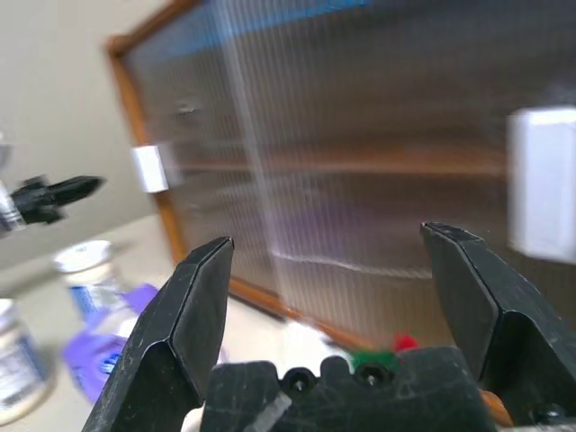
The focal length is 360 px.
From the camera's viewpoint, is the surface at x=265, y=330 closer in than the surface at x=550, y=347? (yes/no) No
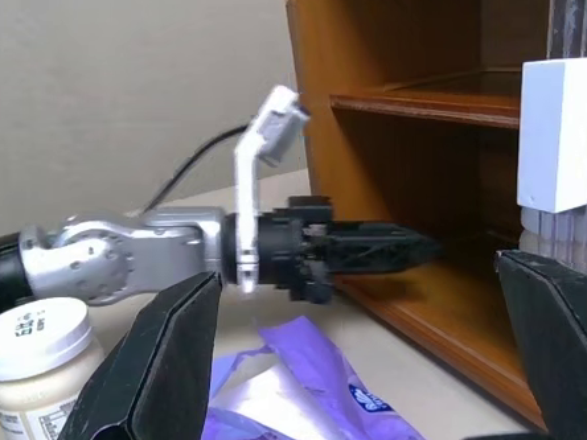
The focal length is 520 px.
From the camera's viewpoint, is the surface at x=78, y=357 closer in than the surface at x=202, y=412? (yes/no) No
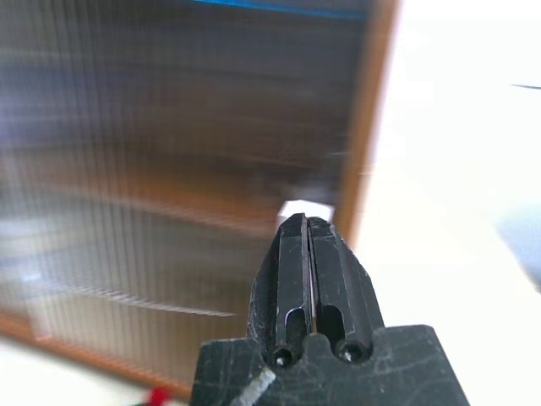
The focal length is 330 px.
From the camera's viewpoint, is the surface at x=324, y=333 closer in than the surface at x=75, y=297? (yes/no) Yes
